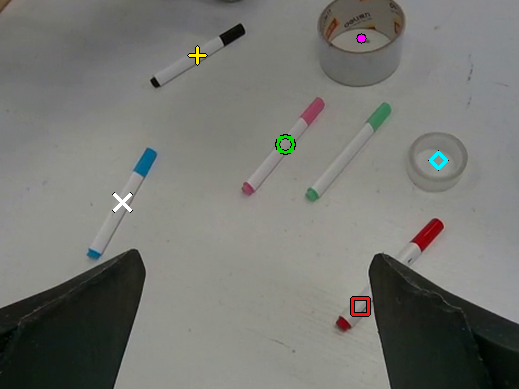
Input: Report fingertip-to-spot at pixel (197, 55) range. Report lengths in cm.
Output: Estimated at 39.1 centimeters.
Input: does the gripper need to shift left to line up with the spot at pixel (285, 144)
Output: No.
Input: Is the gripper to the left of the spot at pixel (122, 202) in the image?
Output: No.
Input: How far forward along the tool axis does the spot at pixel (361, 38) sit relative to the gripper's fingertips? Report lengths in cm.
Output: Estimated 35.7 centimeters.
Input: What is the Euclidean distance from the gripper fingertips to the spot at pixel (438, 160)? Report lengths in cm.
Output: The fingertips are 29.3 centimeters from the spot at pixel (438, 160).
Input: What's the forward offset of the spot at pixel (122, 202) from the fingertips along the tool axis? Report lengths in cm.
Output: Close to 19.2 centimeters.
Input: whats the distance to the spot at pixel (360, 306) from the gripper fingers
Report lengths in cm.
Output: The fingertips are 21.3 centimeters from the spot at pixel (360, 306).
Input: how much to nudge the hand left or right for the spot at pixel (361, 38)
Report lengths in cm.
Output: Looks like 9.9 centimeters right.
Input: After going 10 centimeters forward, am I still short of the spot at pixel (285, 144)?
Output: Yes.
